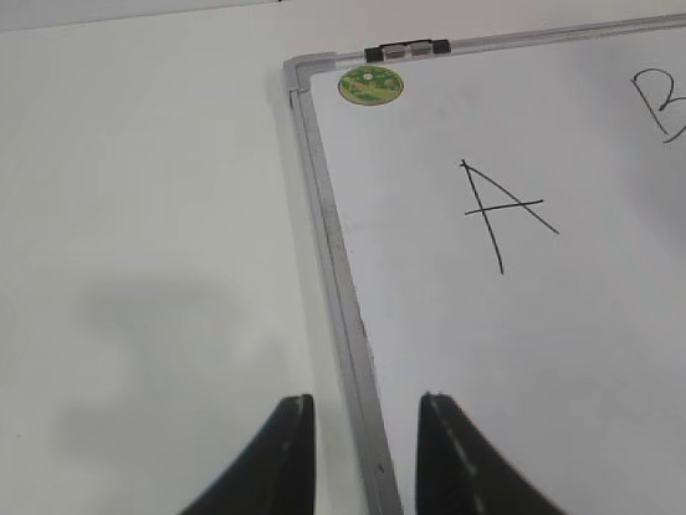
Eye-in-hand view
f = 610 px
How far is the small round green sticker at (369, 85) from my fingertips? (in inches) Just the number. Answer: 17.5
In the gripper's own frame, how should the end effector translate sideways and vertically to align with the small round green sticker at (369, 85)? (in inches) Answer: right by 0.3 / up by 1.7
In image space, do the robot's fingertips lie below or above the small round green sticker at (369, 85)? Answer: below
